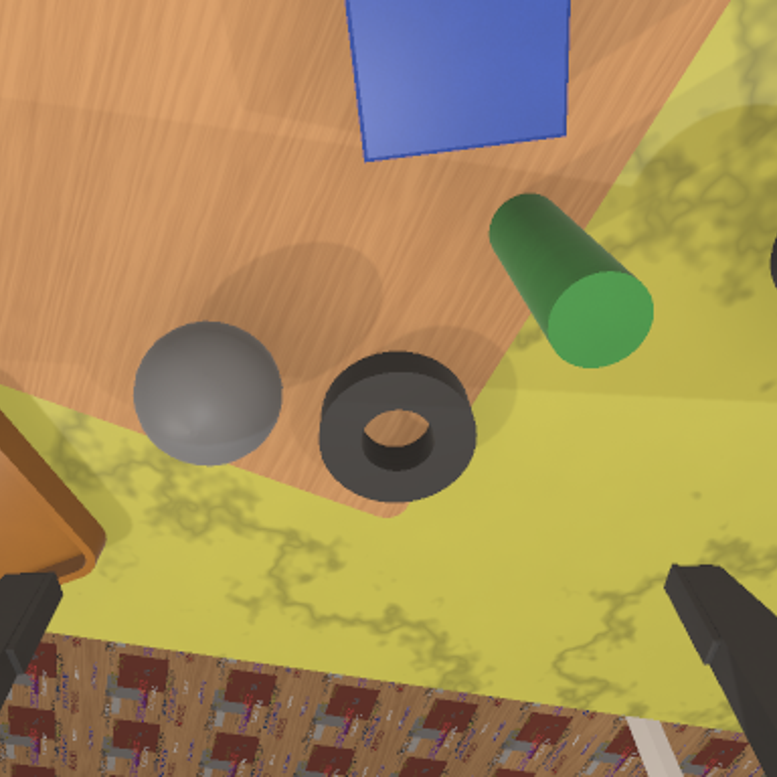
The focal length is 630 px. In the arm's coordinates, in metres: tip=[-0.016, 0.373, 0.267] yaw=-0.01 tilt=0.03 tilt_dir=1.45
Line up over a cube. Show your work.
Cube: at (458, 73)
Going straight down, the gripper lands at: (361, 263)
Error right in the picture ~ 0.026 m
Error up in the picture ~ 0.071 m
Picture right, in the arm's axes = (cos(yaw), sin(yaw)) = (cos(-0.01), sin(-0.01)) = (1.000, -0.010)
Picture up, in the arm's axes = (-sin(yaw), cos(yaw)) = (0.010, 1.000)
Move = error right * picture right + error up * picture up = 0.026 * (1.000, -0.010) + 0.071 * (0.010, 1.000) = (0.027, 0.071) m
Target = tip + move = (-0.016, 0.373) + (0.027, 0.071) = (0.011, 0.444) m
Length of the move = sqrt(0.027**2 + 0.071**2) = 0.076 m
Already lined up (within 0.02 m)? 0.076 >= 0.02, so no
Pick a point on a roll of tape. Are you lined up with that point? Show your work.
Roll of tape: at (405, 462)
Going straight down, the gripper lands at: (361, 263)
Error right in the picture ~ 0.020 m
Error up in the picture ~ -0.090 m
Picture right, in the arm's axes = (cos(yaw), sin(yaw)) = (cos(-0.01), sin(-0.01)) = (1.000, -0.010)
Picture up, in the arm's axes = (-sin(yaw), cos(yaw)) = (0.010, 1.000)
Move = error right * picture right + error up * picture up = 0.020 * (1.000, -0.010) + (-0.090) * (0.010, 1.000) = (0.019, -0.090) m
Target = tip + move = (-0.016, 0.373) + (0.019, -0.090) = (0.003, 0.283) m
Length of the move = sqrt(0.019**2 + (-0.090)**2) = 0.092 m
Lined up (within 0.02 m)? 0.092 >= 0.02, so no
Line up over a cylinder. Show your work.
Cylinder: at (571, 284)
Going straight down, the gripper lands at: (361, 263)
Error right in the picture ~ 0.055 m
Error up in the picture ~ 0.024 m, ignoring height (the point only appears below the landing spot because of the viewpoint)
Picture right, in the arm's axes = (cos(yaw), sin(yaw)) = (cos(-0.01), sin(-0.01)) = (1.000, -0.010)
Picture up, in the arm's axes = (-sin(yaw), cos(yaw)) = (0.010, 1.000)
Move = error right * picture right + error up * picture up = 0.055 * (1.000, -0.010) + 0.024 * (0.010, 1.000) = (0.055, 0.023) m
Target = tip + move = (-0.016, 0.373) + (0.055, 0.023) = (0.039, 0.396) m
Length of the move = sqrt(0.055**2 + 0.023**2) = 0.060 m
Already lined up (within 0.02 m)? 0.060 >= 0.02, so no
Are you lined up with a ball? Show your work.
Ball: at (207, 393)
Going straight down, the gripper lands at: (361, 263)
Error right in the picture ~ -0.054 m
Error up in the picture ~ -0.030 m
Picture right, in the arm's axes = (cos(yaw), sin(yaw)) = (cos(-0.01), sin(-0.01)) = (1.000, -0.010)
Picture up, in the arm's axes = (-sin(yaw), cos(yaw)) = (0.010, 1.000)
Move = error right * picture right + error up * picture up = -0.054 * (1.000, -0.010) + (-0.030) * (0.010, 1.000) = (-0.054, -0.029) m
Target = tip + move = (-0.016, 0.373) + (-0.054, -0.029) = (-0.070, 0.344) m
Length of the move = sqrt((-0.054)**2 + (-0.029)**2) = 0.061 m
Lined up (within 0.02 m)? 0.061 >= 0.02, so no
